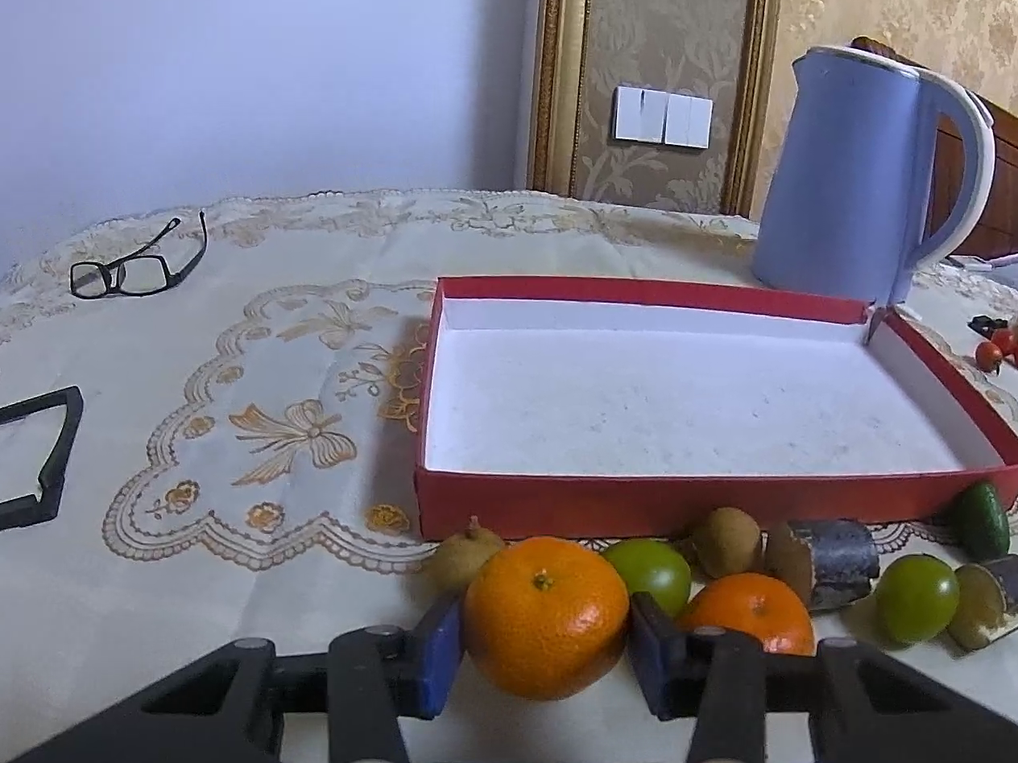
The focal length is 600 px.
> Which horizontal direction in the image must a gripper holding the orange @ (545, 611) go to deliver it to the small brown fruit @ (728, 538), left or right?
Right.
> To touch the orange @ (545, 611) and then the small brown fruit @ (728, 538), should the gripper travel to the left or right?
Right.
